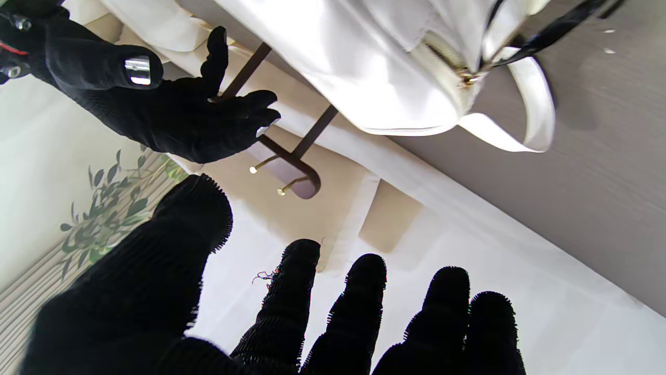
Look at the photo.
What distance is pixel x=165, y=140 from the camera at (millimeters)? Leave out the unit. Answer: 212
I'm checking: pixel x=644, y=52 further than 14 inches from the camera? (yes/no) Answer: no
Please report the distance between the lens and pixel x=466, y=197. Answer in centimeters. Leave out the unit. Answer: 48.8
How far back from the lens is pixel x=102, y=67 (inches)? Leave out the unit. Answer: 6.1
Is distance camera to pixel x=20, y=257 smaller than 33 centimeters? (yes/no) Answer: no
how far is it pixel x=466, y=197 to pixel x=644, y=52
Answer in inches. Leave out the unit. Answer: 14.2
